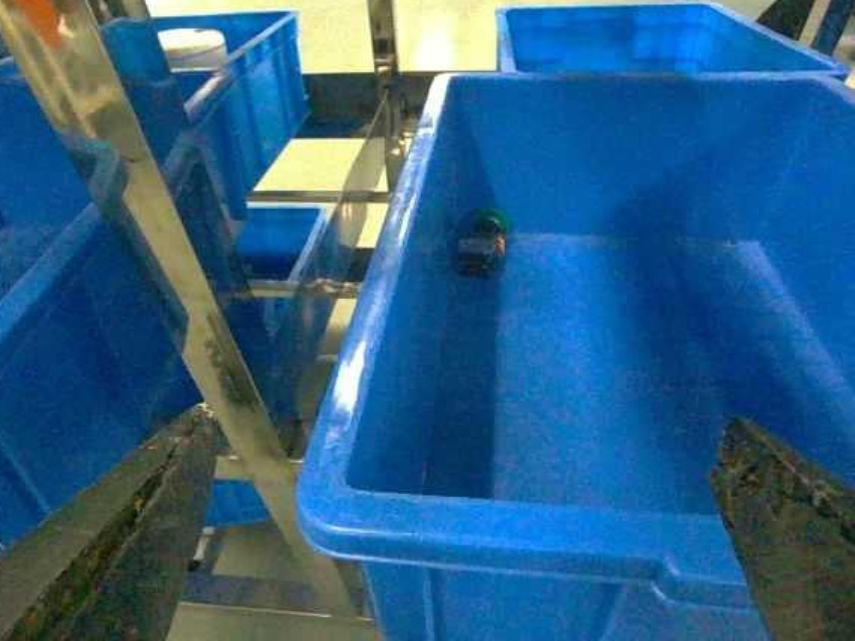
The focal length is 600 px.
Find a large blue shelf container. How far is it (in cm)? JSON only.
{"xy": [657, 36], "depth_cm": 94.3}
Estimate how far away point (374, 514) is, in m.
0.196
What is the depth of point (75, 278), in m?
0.344
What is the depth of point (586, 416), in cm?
45.4
